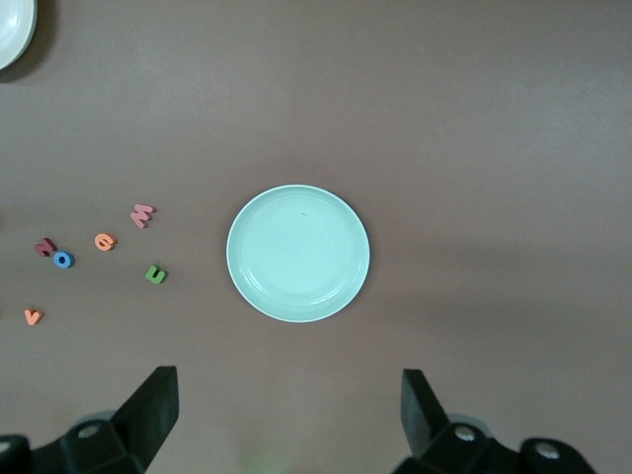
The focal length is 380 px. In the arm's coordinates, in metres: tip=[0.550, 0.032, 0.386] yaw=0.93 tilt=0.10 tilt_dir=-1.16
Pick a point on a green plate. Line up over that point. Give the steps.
Green plate: pixel (298, 253)
Going straight down, the gripper lands at: (321, 225)
Error right in the picture ≈ -0.035 m
Error up in the picture ≈ -0.041 m
Picture right, in the arm's axes = (cos(yaw), sin(yaw)) = (cos(0.93), sin(0.93)) = (0.598, 0.802)
Picture up, in the arm's axes = (-sin(yaw), cos(yaw)) = (-0.802, 0.598)
Move = error right · picture right + error up · picture up = -0.035 · (0.598, 0.802) + (-0.041) · (-0.802, 0.598) = (0.012, -0.053) m
Goal = tip + move = (0.550, 0.032) + (0.012, -0.053) = (0.562, -0.021) m
Length of the move = √(0.012² + (-0.053)²) = 0.054 m
Lined up already (within 0.02 m)? 0.054 ≥ 0.02, so no
